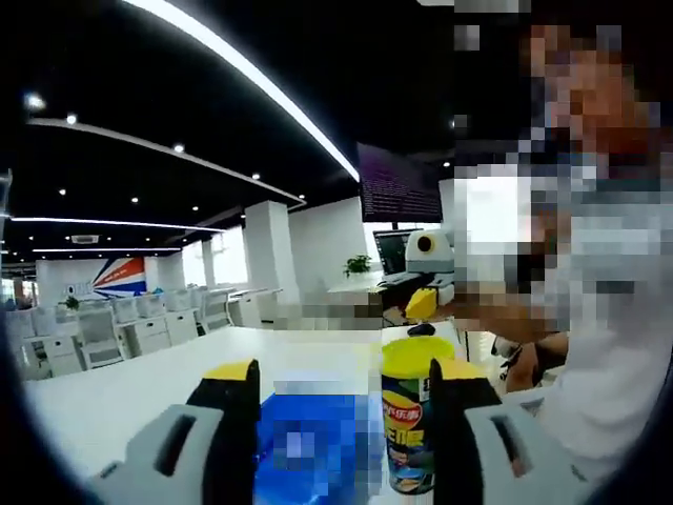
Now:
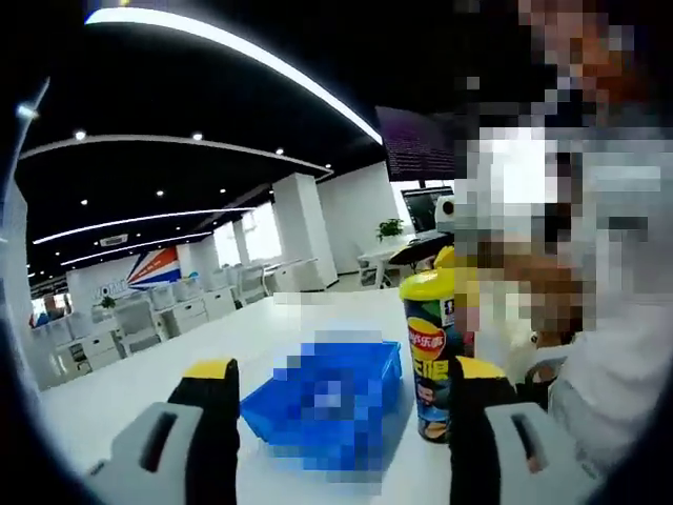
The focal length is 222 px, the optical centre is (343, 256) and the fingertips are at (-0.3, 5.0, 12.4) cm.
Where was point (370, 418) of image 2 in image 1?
[343, 474]
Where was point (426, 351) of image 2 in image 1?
[400, 422]
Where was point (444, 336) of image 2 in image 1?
[420, 410]
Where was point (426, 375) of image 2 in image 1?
[399, 441]
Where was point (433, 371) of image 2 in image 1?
[407, 439]
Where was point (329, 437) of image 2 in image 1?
[303, 486]
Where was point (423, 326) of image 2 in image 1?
[399, 401]
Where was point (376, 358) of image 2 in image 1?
[349, 410]
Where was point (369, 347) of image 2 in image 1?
[342, 399]
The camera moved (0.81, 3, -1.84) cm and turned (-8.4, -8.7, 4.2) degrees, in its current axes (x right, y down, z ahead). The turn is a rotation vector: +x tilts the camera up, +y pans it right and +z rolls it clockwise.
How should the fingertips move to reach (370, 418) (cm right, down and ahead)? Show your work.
Match in image 1: (343, 474)
Lens distortion: too large to triangulate
Depth by eye ≈ 21.4 cm
Right of the camera ≈ 3.2 cm
Down from the camera ≈ 19.4 cm
From the fingertips = (right, down, depth) - fingertips = (3.2, 19.4, 21.4) - (-0.3, 5.0, 12.4) = (3.5, 14.4, 9.0) cm
Would closing now pinch that exact spot? no
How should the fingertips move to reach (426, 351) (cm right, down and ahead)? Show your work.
Match in image 1: (400, 422)
Lens distortion: too large to triangulate
Depth by eye ≈ 16.9 cm
Right of the camera ≈ 7.1 cm
Down from the camera ≈ 8.2 cm
From the fingertips = (right, down, depth) - fingertips = (7.1, 8.2, 16.9) - (-0.3, 5.0, 12.4) = (7.4, 3.2, 4.5) cm
Would closing now pinch that exact spot? no
